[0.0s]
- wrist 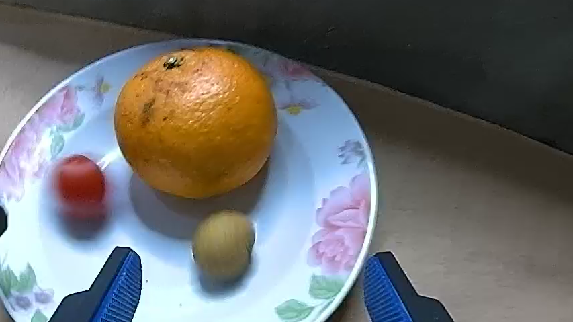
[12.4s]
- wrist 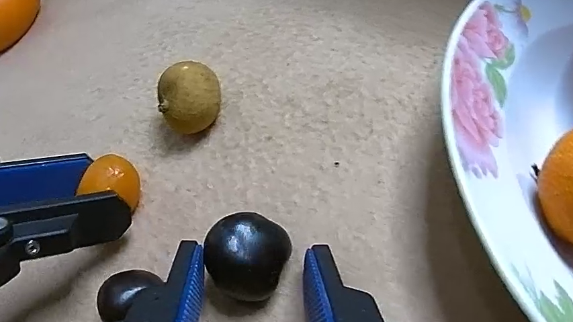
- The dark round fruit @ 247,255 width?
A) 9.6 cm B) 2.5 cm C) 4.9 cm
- B) 2.5 cm
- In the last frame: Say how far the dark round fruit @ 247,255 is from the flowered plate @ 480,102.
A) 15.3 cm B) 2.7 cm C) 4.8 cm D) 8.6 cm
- D) 8.6 cm
